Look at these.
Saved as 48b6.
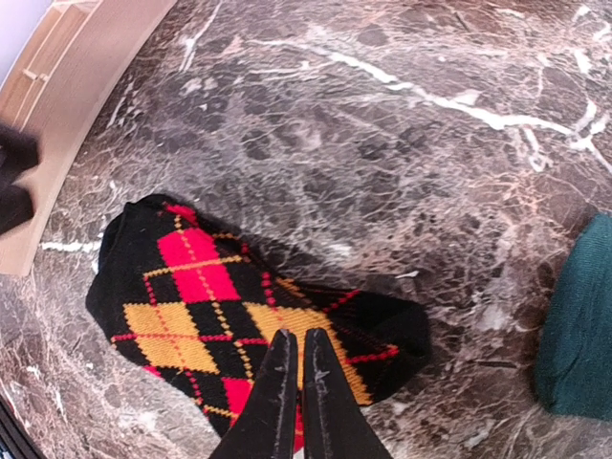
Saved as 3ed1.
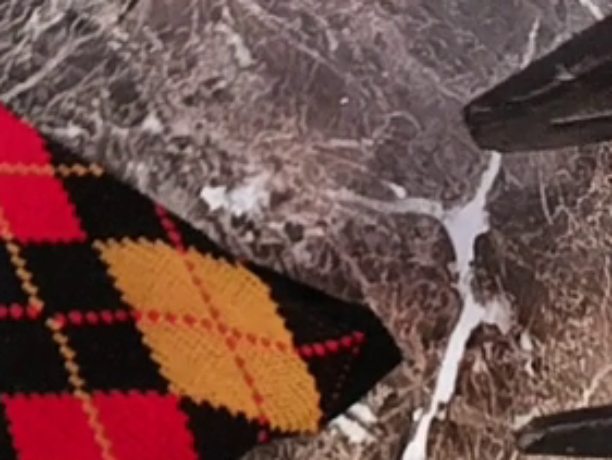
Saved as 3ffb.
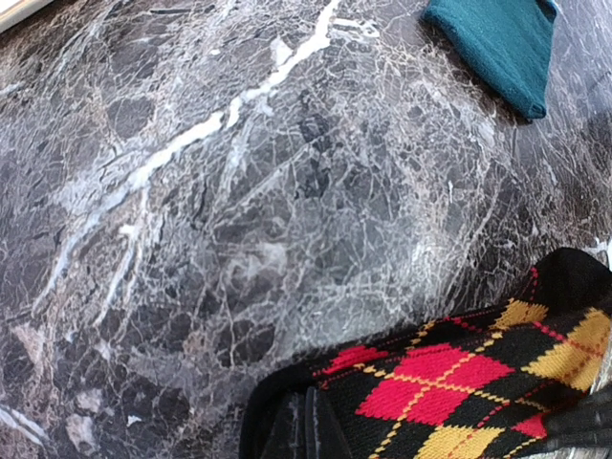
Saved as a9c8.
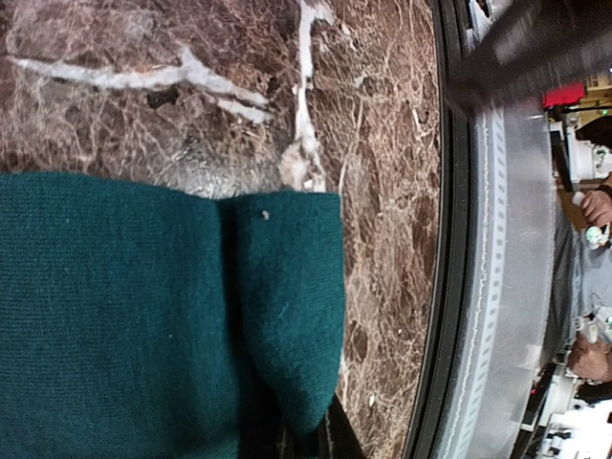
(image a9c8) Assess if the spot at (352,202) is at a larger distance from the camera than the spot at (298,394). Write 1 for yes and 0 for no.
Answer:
1
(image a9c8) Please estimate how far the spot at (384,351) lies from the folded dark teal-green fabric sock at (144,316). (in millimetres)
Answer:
Around 105 mm.
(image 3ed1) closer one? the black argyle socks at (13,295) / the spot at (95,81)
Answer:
The black argyle socks at (13,295).
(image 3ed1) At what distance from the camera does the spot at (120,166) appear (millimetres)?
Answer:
Around 181 mm.
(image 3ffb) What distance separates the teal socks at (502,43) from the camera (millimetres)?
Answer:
Around 133 mm.
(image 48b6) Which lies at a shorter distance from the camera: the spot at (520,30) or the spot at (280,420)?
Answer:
The spot at (280,420).
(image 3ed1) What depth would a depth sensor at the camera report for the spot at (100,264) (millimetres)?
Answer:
Around 151 mm.
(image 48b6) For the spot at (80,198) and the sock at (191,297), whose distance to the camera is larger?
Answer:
The spot at (80,198).
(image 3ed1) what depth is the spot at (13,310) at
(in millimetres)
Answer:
Around 145 mm.
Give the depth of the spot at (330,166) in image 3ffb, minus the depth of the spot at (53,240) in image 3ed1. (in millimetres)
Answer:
-43 mm.
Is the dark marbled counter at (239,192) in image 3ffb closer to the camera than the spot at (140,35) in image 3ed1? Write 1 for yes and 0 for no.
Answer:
1
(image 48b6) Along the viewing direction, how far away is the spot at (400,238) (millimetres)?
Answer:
Around 128 mm.
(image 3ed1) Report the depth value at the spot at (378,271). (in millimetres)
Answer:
Around 200 mm.
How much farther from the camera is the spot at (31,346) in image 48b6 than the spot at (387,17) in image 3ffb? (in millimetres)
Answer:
85 mm.
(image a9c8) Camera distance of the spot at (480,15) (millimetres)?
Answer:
Around 235 mm.
